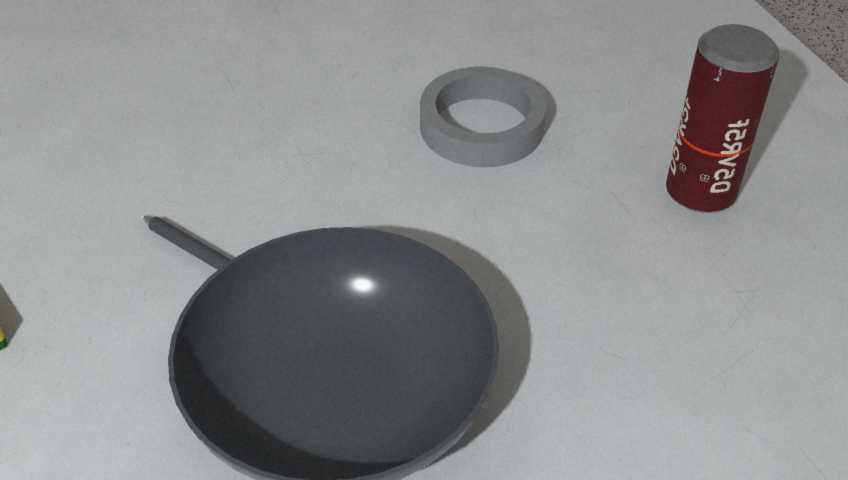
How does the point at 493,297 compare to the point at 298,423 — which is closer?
the point at 298,423

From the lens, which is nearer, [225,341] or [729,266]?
[225,341]

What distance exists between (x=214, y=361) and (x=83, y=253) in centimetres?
16.3

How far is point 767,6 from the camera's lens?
8.407ft

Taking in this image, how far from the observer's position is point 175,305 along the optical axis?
67.8 centimetres

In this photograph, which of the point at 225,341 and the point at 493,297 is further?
the point at 493,297

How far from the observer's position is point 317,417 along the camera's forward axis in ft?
2.00

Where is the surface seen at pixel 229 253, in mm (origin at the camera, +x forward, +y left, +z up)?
(713, 138, -10)

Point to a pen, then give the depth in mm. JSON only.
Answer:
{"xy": [186, 242], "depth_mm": 707}

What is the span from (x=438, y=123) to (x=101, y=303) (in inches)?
11.20

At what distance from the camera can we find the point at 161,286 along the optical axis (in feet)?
2.27

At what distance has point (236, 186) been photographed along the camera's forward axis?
76.4 cm

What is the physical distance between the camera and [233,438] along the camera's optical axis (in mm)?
581

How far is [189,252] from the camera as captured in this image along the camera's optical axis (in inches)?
27.85

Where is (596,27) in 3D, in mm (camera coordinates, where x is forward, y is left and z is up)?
(920, -158, 195)

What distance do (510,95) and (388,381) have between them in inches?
11.98

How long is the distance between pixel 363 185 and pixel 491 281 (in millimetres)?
136

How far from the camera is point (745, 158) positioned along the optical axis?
2.334 feet
